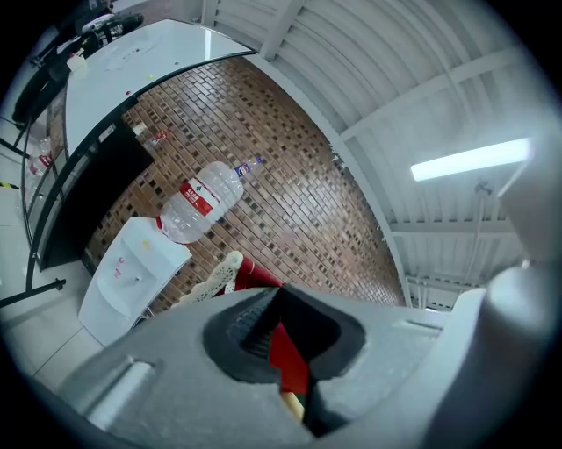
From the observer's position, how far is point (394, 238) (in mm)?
2099

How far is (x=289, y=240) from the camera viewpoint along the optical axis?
107.4cm

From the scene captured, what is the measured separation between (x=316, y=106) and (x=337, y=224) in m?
1.608

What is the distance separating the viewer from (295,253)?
1093mm

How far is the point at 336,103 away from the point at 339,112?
0.382 feet

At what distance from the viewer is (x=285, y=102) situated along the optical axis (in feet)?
3.638

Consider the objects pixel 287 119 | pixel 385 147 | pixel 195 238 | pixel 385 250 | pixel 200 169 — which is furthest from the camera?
pixel 385 250

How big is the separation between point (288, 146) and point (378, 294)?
242.1 centimetres

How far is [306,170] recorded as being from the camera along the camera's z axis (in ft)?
3.825

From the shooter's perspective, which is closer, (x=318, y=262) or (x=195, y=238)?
(x=195, y=238)

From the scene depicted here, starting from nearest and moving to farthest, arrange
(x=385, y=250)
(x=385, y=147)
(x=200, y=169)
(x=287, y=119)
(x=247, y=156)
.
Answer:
(x=200, y=169), (x=247, y=156), (x=287, y=119), (x=385, y=147), (x=385, y=250)

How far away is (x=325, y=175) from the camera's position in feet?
4.113

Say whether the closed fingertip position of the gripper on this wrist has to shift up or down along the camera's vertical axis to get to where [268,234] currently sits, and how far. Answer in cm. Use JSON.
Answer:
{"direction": "down", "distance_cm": 5.1}

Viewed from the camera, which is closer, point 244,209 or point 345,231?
point 244,209

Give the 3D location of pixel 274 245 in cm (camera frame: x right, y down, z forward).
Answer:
(-5.2, 19.6, 102.2)

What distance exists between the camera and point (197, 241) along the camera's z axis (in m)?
0.803

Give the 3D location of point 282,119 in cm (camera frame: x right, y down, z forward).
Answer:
(1.2, -96.5, 108.4)

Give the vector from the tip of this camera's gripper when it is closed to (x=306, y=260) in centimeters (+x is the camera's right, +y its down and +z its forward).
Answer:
(21.2, 30.0, 102.4)

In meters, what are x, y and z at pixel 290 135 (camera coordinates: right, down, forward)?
(0.085, -0.797, 1.110)

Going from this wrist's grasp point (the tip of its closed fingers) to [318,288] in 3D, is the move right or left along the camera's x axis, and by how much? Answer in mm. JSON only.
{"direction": "right", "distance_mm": 353}

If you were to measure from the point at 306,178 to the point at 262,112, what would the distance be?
741 mm

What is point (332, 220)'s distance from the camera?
127.0cm

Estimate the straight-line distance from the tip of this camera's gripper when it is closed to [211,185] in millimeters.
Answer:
587

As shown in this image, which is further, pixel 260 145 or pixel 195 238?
pixel 260 145

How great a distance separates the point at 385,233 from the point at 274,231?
1792 mm

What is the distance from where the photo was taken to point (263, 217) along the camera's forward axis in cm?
99.5

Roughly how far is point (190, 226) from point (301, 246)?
846 millimetres
